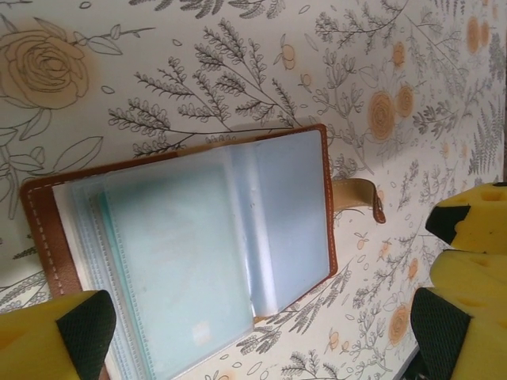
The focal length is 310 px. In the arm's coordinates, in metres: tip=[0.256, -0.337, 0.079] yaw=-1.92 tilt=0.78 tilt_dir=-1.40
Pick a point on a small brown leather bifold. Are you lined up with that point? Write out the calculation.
Small brown leather bifold: at (223, 223)
Spot straight below the gripper: (182, 261)
Error right in the picture: about 0.021 m
Error up in the picture: about 0.014 m
Picture right, in the arm's axes = (cos(yaw), sin(yaw)) = (cos(-1.92), sin(-1.92)) = (-0.342, -0.940)
Picture up, in the arm's axes = (-sin(yaw), cos(yaw)) = (0.940, -0.342)
Move = error right * picture right + error up * picture up = 0.021 * (-0.342, -0.940) + 0.014 * (0.940, -0.342) = (0.006, -0.025) m
Target = tip + move = (0.256, -0.337) + (0.006, -0.025) = (0.262, -0.362) m
Length of the move = sqrt(0.006^2 + (-0.025)^2) = 0.026 m
Lined up (within 0.02 m)? 0.026 >= 0.02, so no
